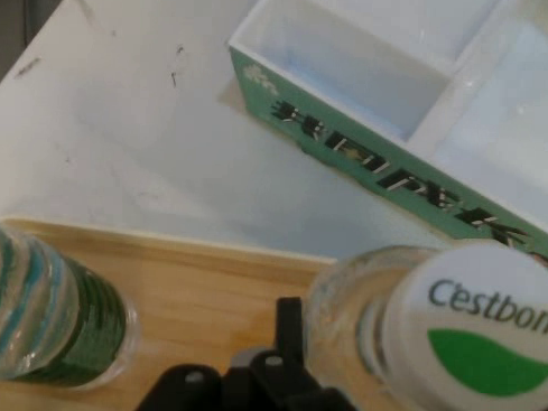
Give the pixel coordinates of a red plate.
Not found.
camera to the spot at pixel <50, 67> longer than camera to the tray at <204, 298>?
Yes.
